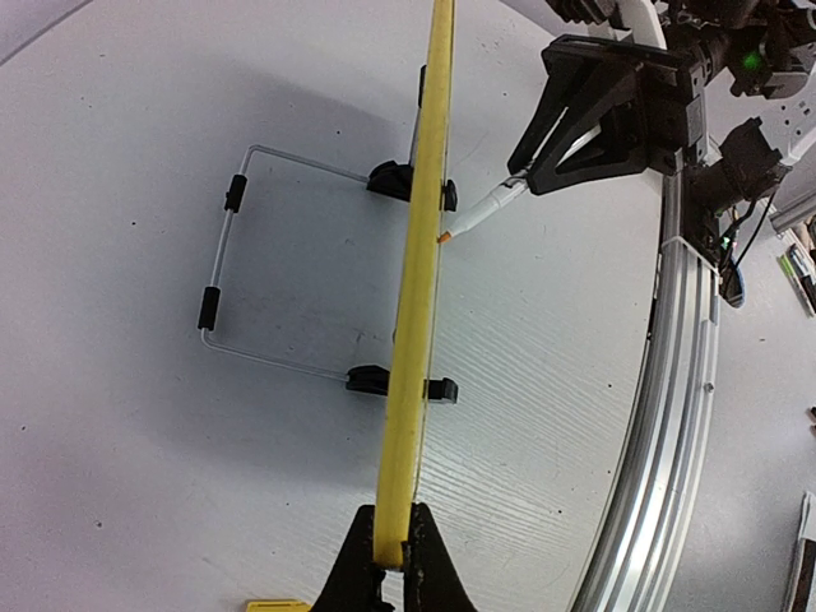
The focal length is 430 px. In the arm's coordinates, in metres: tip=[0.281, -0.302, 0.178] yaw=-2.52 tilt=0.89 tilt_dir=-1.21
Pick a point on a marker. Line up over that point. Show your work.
Marker: pixel (514, 185)
Going straight down, the gripper lands at: (311, 489)
Gap right in the image ≈ 0.075 m
Gap up in the image ≈ 0.146 m
Image right, in the arm's axes = (cos(yaw), sin(yaw)) = (cos(-2.52), sin(-2.52)) = (-0.813, -0.582)
Image up, in the arm's axes = (-sin(yaw), cos(yaw)) = (0.582, -0.813)
Move = gap right * image right + gap up * image up = 0.075 * (-0.813, -0.582) + 0.146 * (0.582, -0.813) = (0.024, -0.162) m
Target = tip + move = (0.281, -0.302) + (0.024, -0.162) = (0.305, -0.464) m
Length of the move = sqrt(0.024^2 + (-0.162)^2) = 0.164 m
Lined up to begin with (within 0.02 m)? 0.164 >= 0.02, so no
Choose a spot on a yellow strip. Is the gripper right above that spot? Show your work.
Yellow strip: pixel (412, 344)
Going straight down, the gripper lands at: (311, 489)
Gap right in the image ≈ -0.009 m, after correcting for the viewing angle (in raw pixels, the point is right of the landing spot)
Gap up in the image ≈ 0.031 m
Image right, in the arm's axes = (cos(yaw), sin(yaw)) = (cos(-2.52), sin(-2.52)) = (-0.813, -0.582)
Image up, in the arm's axes = (-sin(yaw), cos(yaw)) = (0.582, -0.813)
Move = gap right * image right + gap up * image up = -0.009 * (-0.813, -0.582) + 0.031 * (0.582, -0.813) = (0.025, -0.020) m
Target = tip + move = (0.281, -0.302) + (0.025, -0.020) = (0.306, -0.322) m
Length of the move = sqrt(0.025^2 + (-0.020)^2) = 0.032 m
Lined up (within 0.02 m)? 0.032 >= 0.02, so no
